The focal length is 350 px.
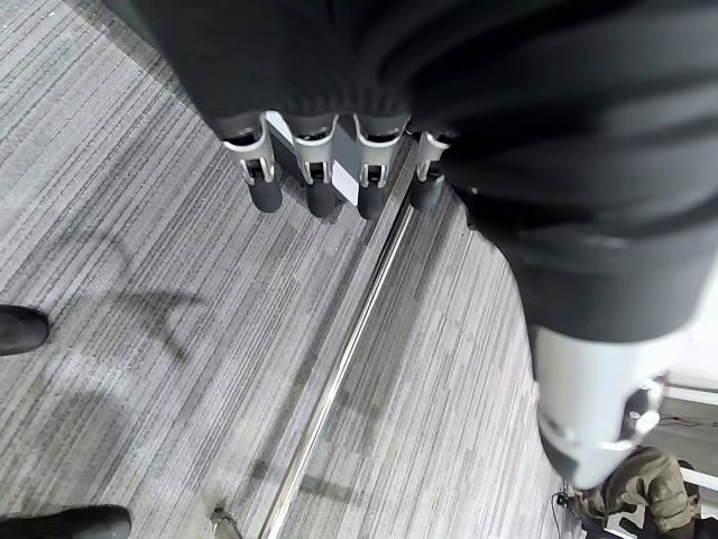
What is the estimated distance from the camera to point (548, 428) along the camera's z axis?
77 millimetres

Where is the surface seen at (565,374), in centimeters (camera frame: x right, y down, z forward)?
(3.5, 1.4, 6.3)

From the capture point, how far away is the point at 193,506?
63.5cm

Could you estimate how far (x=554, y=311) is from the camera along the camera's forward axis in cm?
5.5

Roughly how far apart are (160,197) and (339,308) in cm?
42.5

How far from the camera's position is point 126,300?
1.864 ft

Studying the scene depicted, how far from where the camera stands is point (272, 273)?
0.735 m

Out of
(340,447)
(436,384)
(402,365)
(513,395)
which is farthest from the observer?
(513,395)

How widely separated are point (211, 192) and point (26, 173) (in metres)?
0.249

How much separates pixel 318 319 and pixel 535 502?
4.696 feet

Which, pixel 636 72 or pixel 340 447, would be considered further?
pixel 340 447

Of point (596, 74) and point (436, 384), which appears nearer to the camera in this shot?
point (596, 74)

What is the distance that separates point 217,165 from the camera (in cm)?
66.2

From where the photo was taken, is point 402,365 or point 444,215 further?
point 444,215

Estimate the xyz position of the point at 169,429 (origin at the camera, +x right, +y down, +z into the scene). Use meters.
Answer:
(-0.333, 0.232, 0.609)

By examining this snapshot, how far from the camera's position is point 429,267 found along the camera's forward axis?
1.080 m

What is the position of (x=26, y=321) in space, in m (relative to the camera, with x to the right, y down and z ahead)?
(-0.448, 0.037, 0.470)

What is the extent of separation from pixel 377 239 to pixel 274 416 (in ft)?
1.621

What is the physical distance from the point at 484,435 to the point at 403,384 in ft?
1.631

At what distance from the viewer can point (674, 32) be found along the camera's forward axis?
0.036 metres

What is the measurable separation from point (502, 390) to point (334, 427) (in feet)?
2.623

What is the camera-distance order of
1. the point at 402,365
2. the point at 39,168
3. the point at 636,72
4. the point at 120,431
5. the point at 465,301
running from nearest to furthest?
the point at 636,72
the point at 39,168
the point at 120,431
the point at 402,365
the point at 465,301

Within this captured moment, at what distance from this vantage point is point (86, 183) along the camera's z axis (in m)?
0.535
